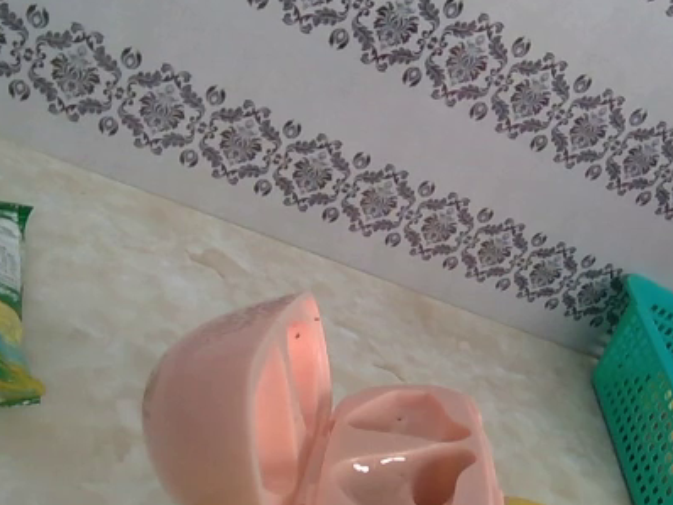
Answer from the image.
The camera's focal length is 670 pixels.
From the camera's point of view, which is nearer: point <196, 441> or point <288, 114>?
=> Point <196, 441>
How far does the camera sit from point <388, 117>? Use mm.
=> ~512 mm
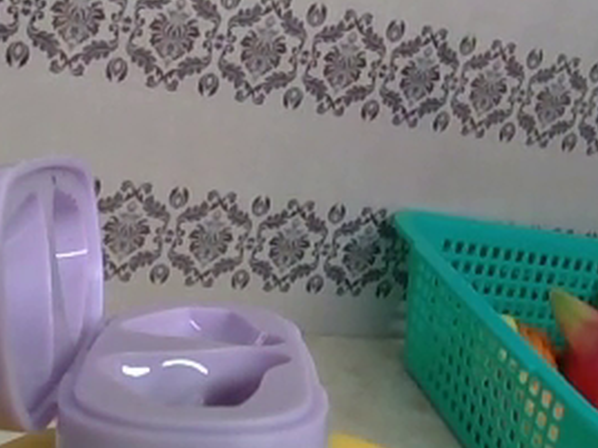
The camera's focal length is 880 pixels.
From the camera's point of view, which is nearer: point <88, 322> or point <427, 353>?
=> Point <88, 322>
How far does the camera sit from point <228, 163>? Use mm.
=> ~572 mm
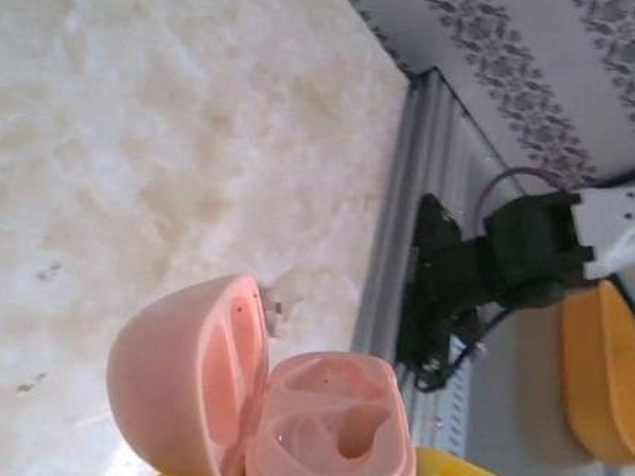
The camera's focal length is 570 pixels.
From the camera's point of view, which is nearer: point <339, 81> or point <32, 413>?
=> Point <32, 413>
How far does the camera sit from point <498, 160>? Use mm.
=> ~797 mm
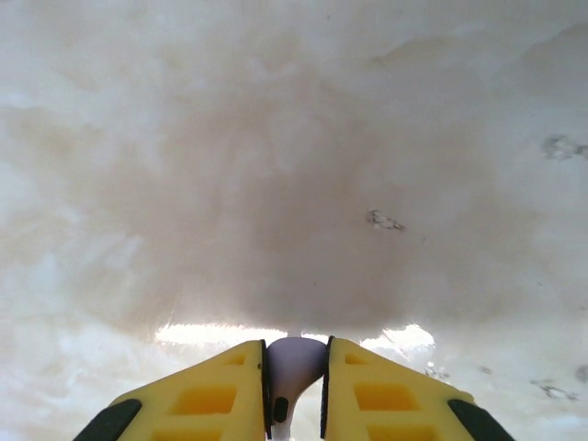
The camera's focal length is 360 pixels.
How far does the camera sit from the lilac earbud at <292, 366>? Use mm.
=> ~89 mm
